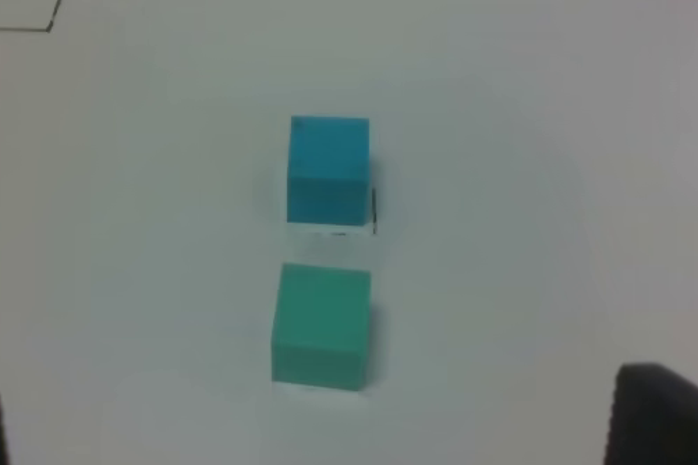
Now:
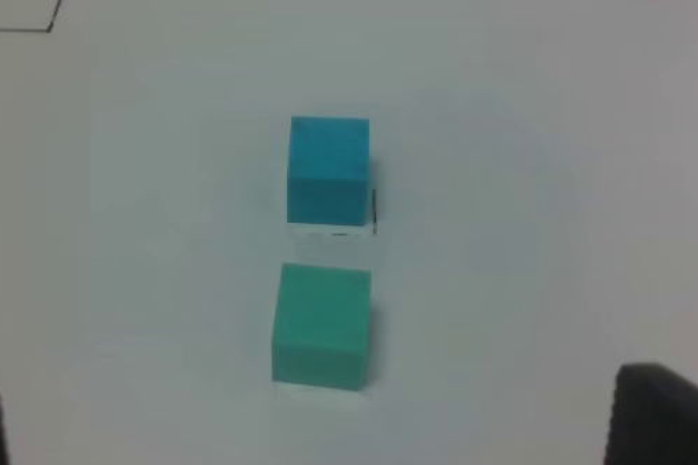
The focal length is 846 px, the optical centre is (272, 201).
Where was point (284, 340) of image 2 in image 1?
[284, 340]
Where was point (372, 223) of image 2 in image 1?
[372, 222]
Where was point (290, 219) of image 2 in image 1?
[289, 219]
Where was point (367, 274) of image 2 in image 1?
[366, 275]
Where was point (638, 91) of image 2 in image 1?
[639, 90]
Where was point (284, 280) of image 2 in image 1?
[284, 281]
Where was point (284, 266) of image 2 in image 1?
[284, 267]
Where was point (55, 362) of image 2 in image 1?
[54, 362]
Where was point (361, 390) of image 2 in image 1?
[361, 390]
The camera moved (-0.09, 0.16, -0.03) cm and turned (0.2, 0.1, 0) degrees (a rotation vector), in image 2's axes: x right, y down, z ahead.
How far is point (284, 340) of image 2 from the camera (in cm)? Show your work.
In image 1: (284, 340)
Lens distortion: small
With the camera's turn undone = (284, 340) rotated by (-0.2, -0.1, 0) degrees = (283, 343)
Shift in y = 343 - 340 = 3 px, too small to triangulate
Depth ≈ 36.3 cm
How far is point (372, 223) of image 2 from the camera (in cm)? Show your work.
In image 1: (372, 222)
Lens distortion: small
With the camera's turn undone = (372, 222) rotated by (-0.2, -0.1, 0) degrees = (371, 225)
Shift in y = 225 - 223 = 2 px, too small to triangulate
Depth ≈ 44.2 cm
